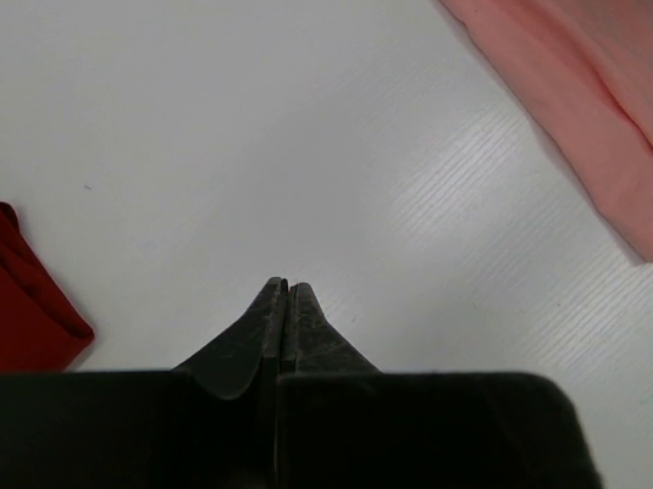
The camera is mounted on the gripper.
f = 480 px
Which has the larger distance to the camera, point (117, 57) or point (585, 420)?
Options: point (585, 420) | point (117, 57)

point (117, 57)

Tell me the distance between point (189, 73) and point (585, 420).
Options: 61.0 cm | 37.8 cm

37.8 cm

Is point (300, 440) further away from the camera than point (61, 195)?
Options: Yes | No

No

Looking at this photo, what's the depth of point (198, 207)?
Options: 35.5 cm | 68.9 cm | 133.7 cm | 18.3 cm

35.5 cm

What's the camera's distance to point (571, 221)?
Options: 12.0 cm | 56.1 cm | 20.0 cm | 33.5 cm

33.5 cm

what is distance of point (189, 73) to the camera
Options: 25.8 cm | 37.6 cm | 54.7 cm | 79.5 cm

37.6 cm

